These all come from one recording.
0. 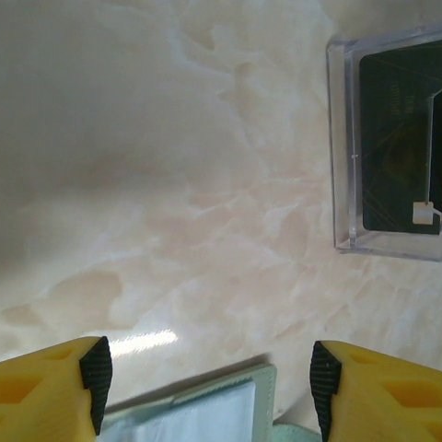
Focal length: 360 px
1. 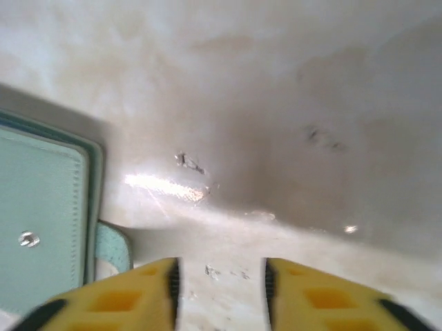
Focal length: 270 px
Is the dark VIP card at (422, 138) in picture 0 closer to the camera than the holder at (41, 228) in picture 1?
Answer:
no
